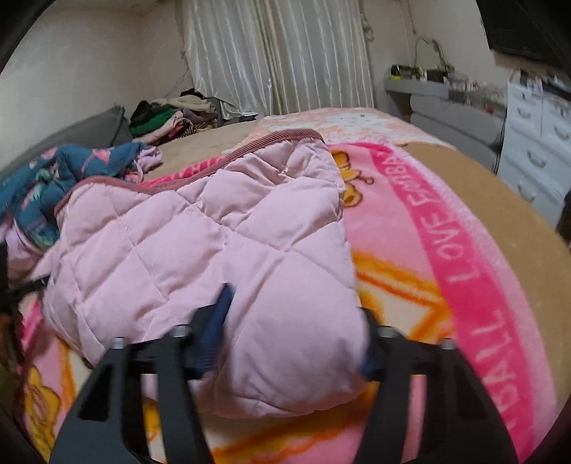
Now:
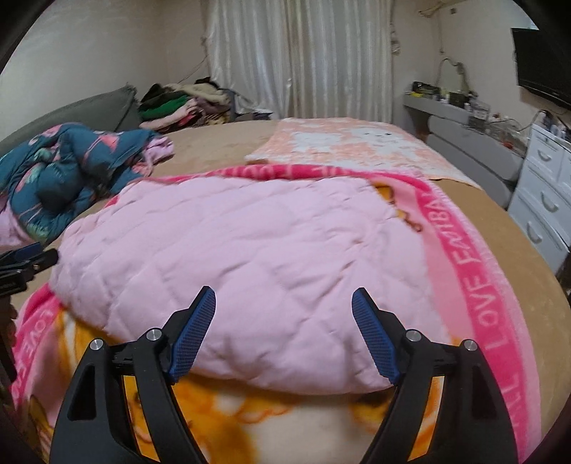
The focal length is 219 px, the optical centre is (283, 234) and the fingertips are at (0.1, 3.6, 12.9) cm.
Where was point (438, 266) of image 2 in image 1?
[388, 208]
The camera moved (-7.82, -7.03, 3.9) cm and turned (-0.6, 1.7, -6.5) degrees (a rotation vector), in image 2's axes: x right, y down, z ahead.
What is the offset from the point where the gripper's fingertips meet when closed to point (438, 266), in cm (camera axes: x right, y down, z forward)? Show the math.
Match in image 1: (388, 208)
Lens distortion: too large to triangulate
Depth by eye ≈ 26.1 cm
Right of the camera ≈ 22.7 cm
Down from the camera ≈ 4.7 cm
From the fingertips = (right, down, depth) − fingertips = (22.7, 4.7, 26.1) − (0.1, 3.6, 12.9) = (22.6, 1.1, 13.2) cm
Between the fingers? no
